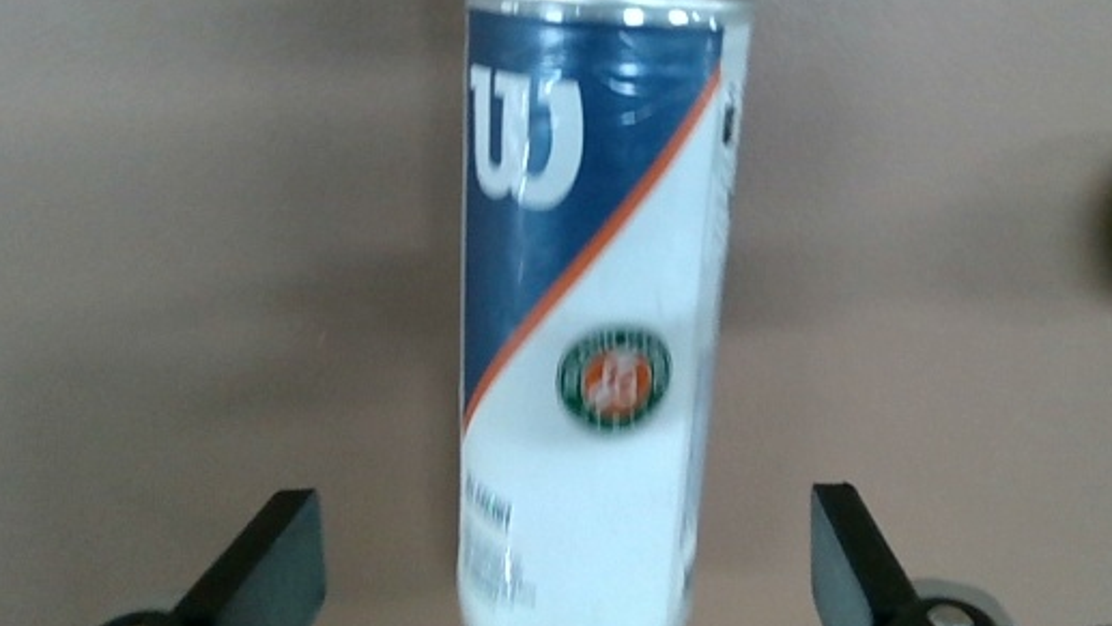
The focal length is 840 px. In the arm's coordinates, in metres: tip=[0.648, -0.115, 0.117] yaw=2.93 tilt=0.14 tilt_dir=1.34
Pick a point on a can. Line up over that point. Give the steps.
Can: pixel (586, 366)
Going straight down, the gripper lands at: (578, 380)
Gap right in the image ≈ 0.002 m
Gap up in the image ≈ 0.004 m
Image right, in the arm's axes = (cos(yaw), sin(yaw)) = (cos(2.93), sin(2.93)) = (-0.978, 0.210)
Image up, in the arm's axes = (-sin(yaw), cos(yaw)) = (-0.210, -0.978)
Move = gap right × image right + gap up × image up = 0.002 × (-0.978, 0.210) + 0.004 × (-0.210, -0.978) = (-0.003, -0.003) m
New position = tip + move = (0.648, -0.115) + (-0.003, -0.003) = (0.645, -0.118) m
Distance to move = √((-0.003)² + (-0.003)²) = 0.004 m
Lined up before the move (within 0.02 m)? 0.004 < 0.02, so yes
